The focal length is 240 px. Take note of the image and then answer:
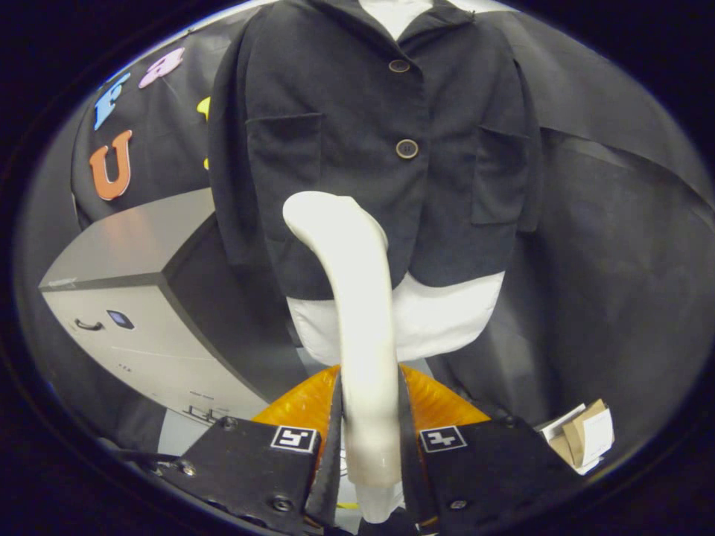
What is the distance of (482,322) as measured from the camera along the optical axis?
36.2cm

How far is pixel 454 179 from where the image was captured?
0.24m

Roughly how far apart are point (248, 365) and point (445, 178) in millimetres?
414

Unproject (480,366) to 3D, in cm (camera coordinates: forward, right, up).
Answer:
(90.1, 55.1, -51.8)

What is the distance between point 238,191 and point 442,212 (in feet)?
0.78

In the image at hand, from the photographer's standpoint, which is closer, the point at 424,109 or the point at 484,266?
the point at 424,109

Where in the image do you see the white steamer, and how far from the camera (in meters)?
(357, 298), 0.123 meters

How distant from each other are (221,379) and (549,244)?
2.582 ft

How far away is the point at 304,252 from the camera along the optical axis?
0.838 ft

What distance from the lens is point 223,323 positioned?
0.880ft

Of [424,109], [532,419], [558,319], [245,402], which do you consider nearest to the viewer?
[424,109]

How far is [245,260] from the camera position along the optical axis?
288mm

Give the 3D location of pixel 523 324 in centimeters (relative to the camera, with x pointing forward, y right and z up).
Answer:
(63.9, 54.9, -21.5)

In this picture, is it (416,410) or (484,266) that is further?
(484,266)

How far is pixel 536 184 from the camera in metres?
0.27

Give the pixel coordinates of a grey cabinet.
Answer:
(138, 298)

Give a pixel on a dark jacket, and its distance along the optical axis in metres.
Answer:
(369, 135), 0.200 metres

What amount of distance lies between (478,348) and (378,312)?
1.00 m

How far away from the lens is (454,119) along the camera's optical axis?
197 mm

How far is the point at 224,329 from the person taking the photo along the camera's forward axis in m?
0.27

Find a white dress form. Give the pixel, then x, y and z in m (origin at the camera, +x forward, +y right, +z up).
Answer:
(447, 316), at (0.337, 0.134, -0.084)
